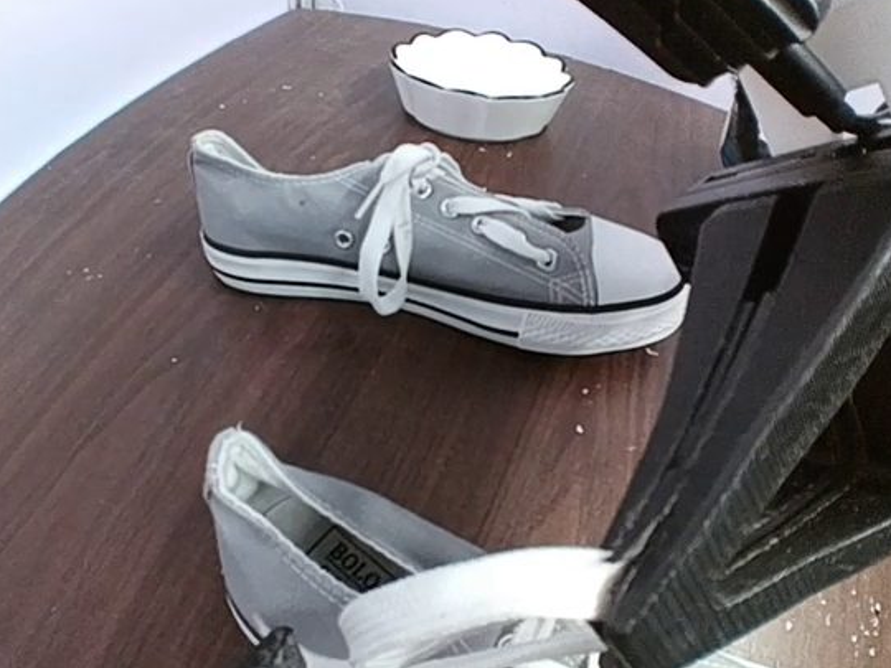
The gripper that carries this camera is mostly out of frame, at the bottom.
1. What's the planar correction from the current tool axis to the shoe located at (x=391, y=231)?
left 1.0 in, up 1.8 in
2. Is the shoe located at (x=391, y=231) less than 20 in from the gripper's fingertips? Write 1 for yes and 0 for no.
1
